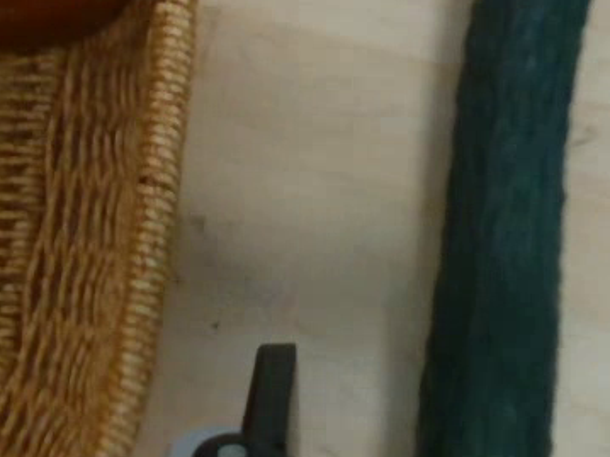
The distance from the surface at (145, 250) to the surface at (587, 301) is 15.1 cm.
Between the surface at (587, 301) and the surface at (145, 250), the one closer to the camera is the surface at (145, 250).
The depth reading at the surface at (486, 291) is 28.9 cm.
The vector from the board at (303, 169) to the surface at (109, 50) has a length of 6.8 cm.
